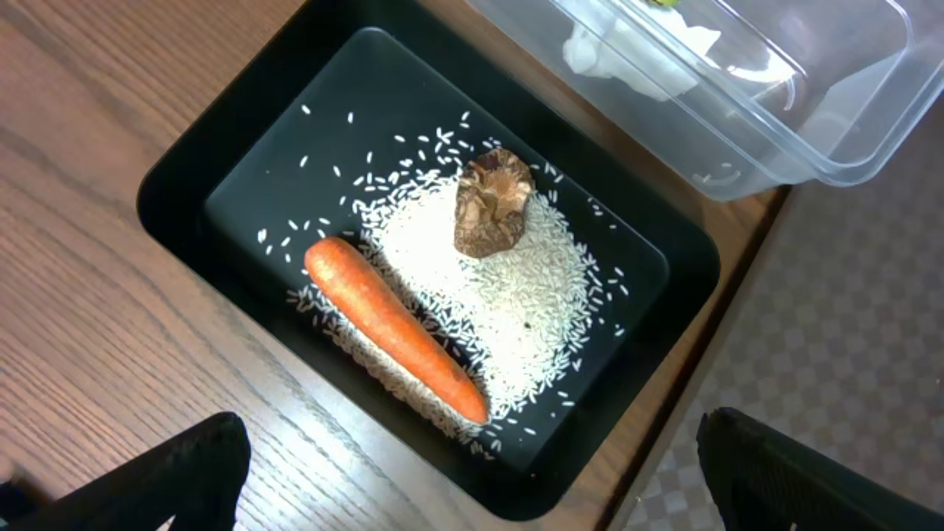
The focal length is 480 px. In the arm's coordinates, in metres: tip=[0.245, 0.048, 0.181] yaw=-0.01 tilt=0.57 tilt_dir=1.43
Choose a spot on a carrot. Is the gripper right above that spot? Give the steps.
Carrot: pixel (345, 278)
Spot straight below the gripper: (448, 359)
Offset right in the picture ≈ -0.054 m
Offset up in the picture ≈ 0.043 m
Picture right, in the arm's axes = (cos(yaw), sin(yaw)) = (cos(-0.01), sin(-0.01)) = (1.000, -0.010)
Picture up, in the arm's axes = (-sin(yaw), cos(yaw)) = (0.010, 1.000)
Move = offset right × picture right + offset up × picture up = -0.054 × (1.000, -0.010) + 0.043 × (0.010, 1.000) = (-0.054, 0.044) m
Target = tip + move = (0.245, 0.048) + (-0.054, 0.044) = (0.191, 0.092) m
Length of the move = √((-0.054)² + 0.044²) = 0.070 m
Lined up (within 0.02 m)? 0.070 ≥ 0.02, so no
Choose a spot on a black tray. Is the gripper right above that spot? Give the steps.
Black tray: pixel (227, 185)
Spot straight below the gripper: (448, 359)
Offset right in the picture ≈ -0.132 m
Offset up in the picture ≈ 0.101 m
Picture right, in the arm's axes = (cos(yaw), sin(yaw)) = (cos(-0.01), sin(-0.01)) = (1.000, -0.010)
Picture up, in the arm's axes = (-sin(yaw), cos(yaw)) = (0.010, 1.000)
Move = offset right × picture right + offset up × picture up = -0.132 × (1.000, -0.010) + 0.101 × (0.010, 1.000) = (-0.131, 0.102) m
Target = tip + move = (0.245, 0.048) + (-0.131, 0.102) = (0.114, 0.150) m
Length of the move = √((-0.131)² + 0.102²) = 0.166 m
Lined up (within 0.02 m)? 0.166 ≥ 0.02, so no
